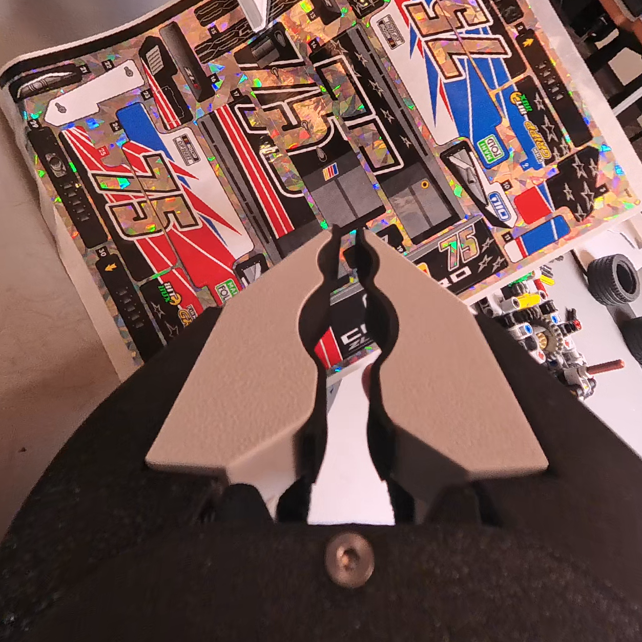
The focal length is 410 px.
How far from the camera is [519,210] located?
144mm

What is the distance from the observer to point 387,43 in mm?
141

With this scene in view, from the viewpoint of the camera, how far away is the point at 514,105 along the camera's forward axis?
0.139 m

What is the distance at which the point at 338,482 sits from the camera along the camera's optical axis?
178 mm

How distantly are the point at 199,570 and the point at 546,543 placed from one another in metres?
0.044

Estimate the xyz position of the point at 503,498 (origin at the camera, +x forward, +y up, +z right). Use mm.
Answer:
(61, -25, 27)

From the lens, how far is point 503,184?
14.4cm

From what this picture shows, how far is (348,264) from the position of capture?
128 millimetres

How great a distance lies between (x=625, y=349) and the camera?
1.101 feet

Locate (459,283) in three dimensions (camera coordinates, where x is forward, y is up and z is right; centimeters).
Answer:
(15.0, 1.5, 5.3)

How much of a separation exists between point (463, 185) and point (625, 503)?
116mm

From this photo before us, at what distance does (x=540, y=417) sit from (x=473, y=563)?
0.098 feet

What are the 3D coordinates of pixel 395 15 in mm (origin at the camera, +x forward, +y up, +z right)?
(140, 116, 29)

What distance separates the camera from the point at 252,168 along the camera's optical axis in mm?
151

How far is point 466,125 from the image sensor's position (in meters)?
0.142
